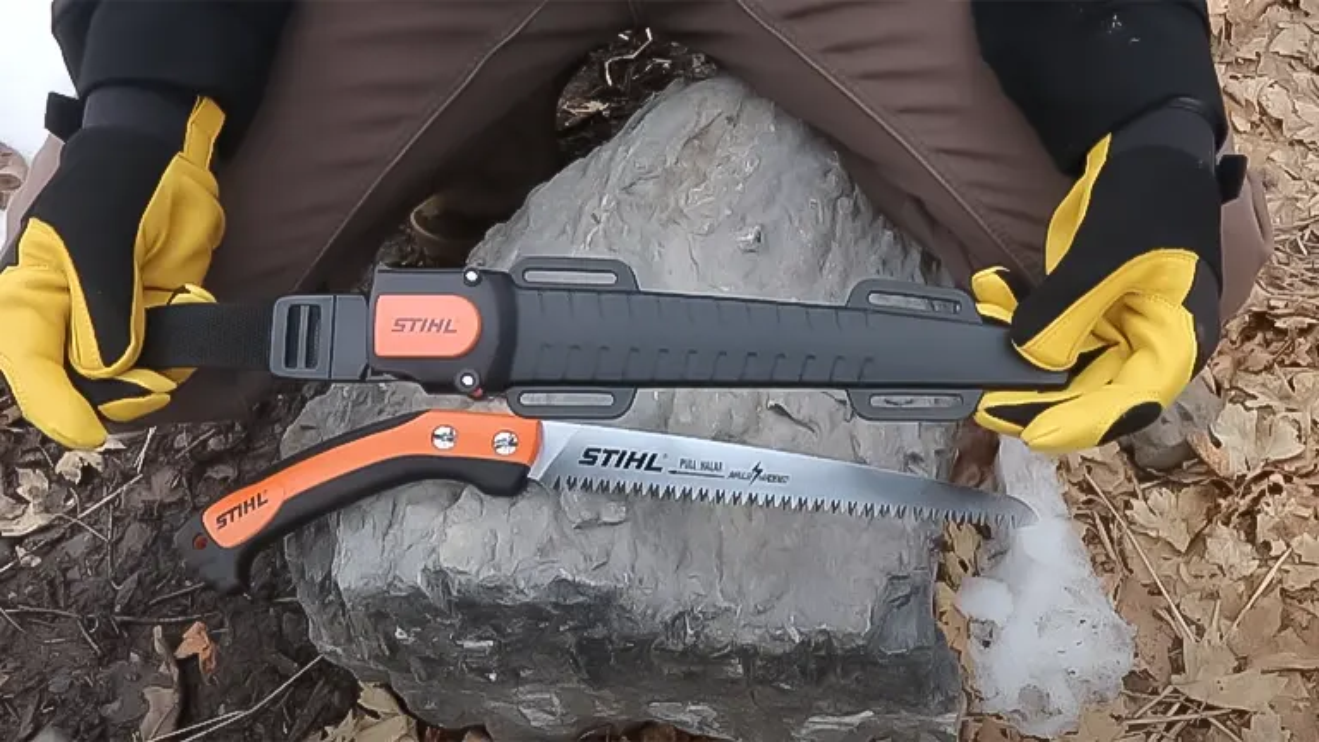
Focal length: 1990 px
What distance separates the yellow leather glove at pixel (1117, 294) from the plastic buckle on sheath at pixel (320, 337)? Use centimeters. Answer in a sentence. The yellow leather glove at pixel (1117, 294) and the plastic buckle on sheath at pixel (320, 337) are 40.9cm apart.
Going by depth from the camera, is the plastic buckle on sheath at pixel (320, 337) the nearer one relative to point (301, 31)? Yes
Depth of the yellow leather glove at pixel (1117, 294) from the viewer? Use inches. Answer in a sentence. The distance between the lens and the yellow leather glove at pixel (1117, 294) is 40.5in.
